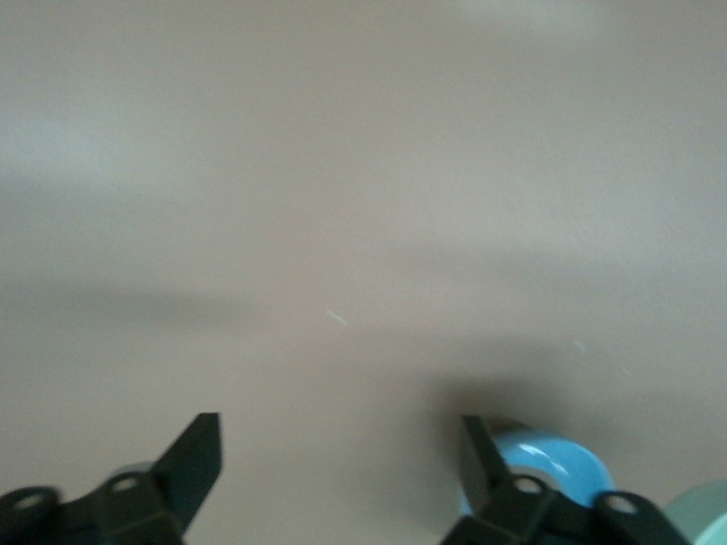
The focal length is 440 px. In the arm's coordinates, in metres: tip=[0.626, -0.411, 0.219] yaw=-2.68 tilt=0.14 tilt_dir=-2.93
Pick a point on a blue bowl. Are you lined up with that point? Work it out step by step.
Blue bowl: at (551, 471)
Where the gripper would land: (320, 318)
Gap right in the image ≈ 0.207 m
Gap up in the image ≈ -0.150 m
Image right, in the arm's axes = (cos(yaw), sin(yaw)) = (cos(-2.68), sin(-2.68)) = (-0.895, -0.445)
Image up, in the arm's axes = (-sin(yaw), cos(yaw)) = (0.445, -0.895)
Move = gap right * image right + gap up * image up = 0.207 * (-0.895, -0.445) + (-0.150) * (0.445, -0.895) = (-0.252, 0.042) m
New position = tip + move = (0.626, -0.411) + (-0.252, 0.042) = (0.374, -0.369) m
Length of the move = sqrt((-0.252)^2 + 0.042^2) = 0.255 m
Lined up (within 0.02 m)? 0.255 >= 0.02, so no
